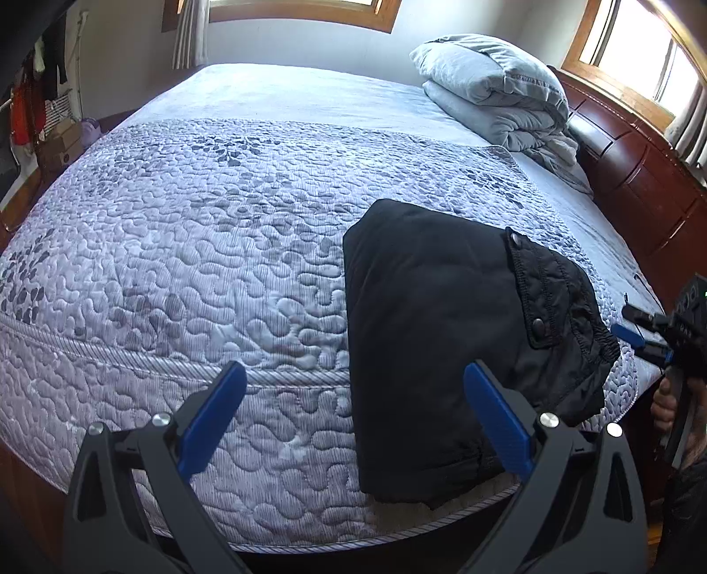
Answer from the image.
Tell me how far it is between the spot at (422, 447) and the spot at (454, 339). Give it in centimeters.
Straight line: 7.6 centimeters.

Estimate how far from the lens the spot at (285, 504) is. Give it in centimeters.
It's about 15.2 centimeters away.

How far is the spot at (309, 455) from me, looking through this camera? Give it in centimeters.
Around 18.2 centimeters.

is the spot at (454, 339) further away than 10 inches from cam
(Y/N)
N.

